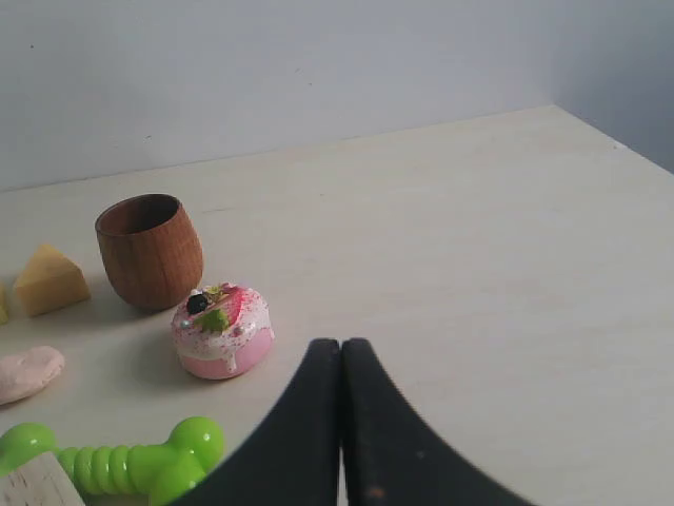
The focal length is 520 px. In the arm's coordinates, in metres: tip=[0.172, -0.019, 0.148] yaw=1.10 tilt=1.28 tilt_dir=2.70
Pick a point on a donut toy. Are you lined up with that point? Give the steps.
Donut toy: pixel (222, 330)
Going straight down, the gripper lands: below the image
Error right in the image ~ -0.087 m
Error up in the image ~ 0.157 m
Image right, in the arm's axes = (cos(yaw), sin(yaw)) = (cos(1.10), sin(1.10)) = (0.454, 0.891)
Image up, in the arm's axes = (-sin(yaw), cos(yaw)) = (-0.891, 0.454)
Move = error right * image right + error up * image up = -0.087 * (0.454, 0.891) + 0.157 * (-0.891, 0.454) = (-0.179, -0.006) m
New position = tip + move = (0.172, -0.019) + (-0.179, -0.006) = (-0.007, -0.025) m
Distance to move = sqrt((-0.179)**2 + (-0.006)**2) = 0.179 m
Lined up (within 0.02 m)? 0.179 >= 0.02, so no
